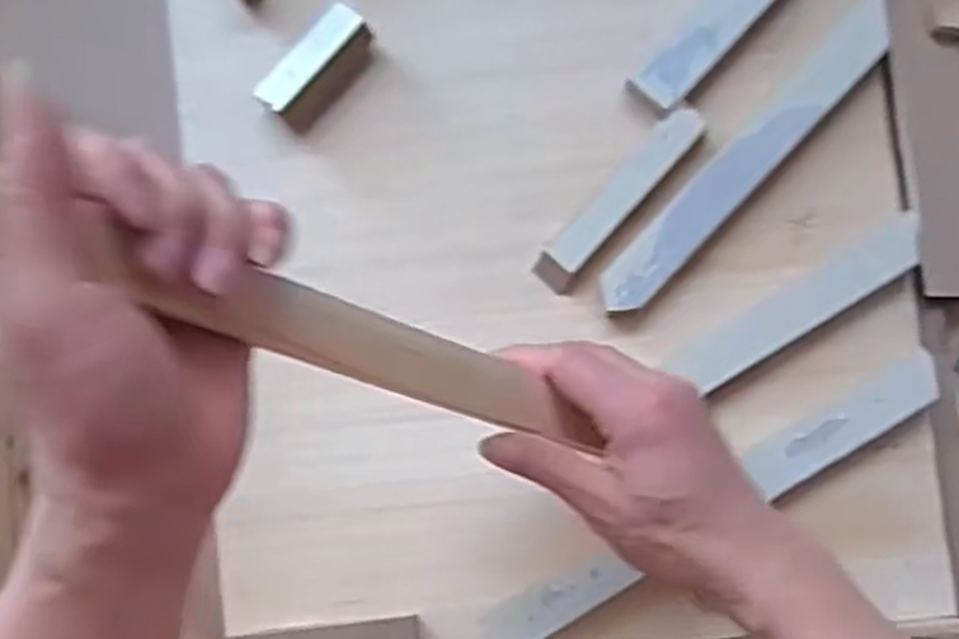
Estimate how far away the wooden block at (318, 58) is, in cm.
58.2
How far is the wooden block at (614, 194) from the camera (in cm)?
56.5
